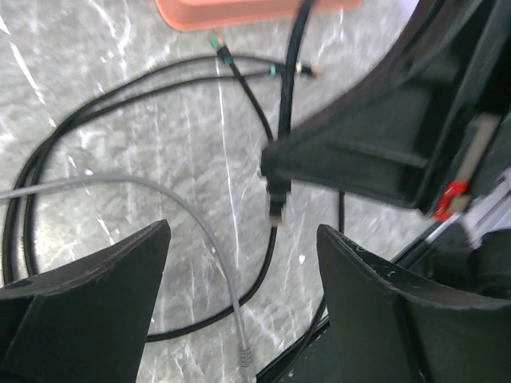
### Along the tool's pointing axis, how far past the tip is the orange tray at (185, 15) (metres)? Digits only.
0.294

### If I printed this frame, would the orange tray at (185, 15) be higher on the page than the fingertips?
yes

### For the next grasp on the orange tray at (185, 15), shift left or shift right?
left

